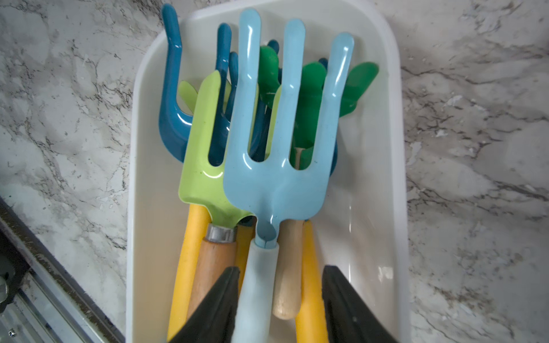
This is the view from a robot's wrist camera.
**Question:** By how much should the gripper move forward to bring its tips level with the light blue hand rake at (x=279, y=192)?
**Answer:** Looks like 28 mm.

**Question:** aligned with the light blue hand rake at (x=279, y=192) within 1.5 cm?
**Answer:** nope

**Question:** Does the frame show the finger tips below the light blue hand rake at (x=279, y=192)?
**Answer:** Yep.

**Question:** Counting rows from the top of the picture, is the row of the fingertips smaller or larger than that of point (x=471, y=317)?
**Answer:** The row number is smaller for the fingertips.

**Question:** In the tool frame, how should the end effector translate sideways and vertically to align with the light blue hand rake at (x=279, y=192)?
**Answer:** Move the gripper 2 mm right and 30 mm up.

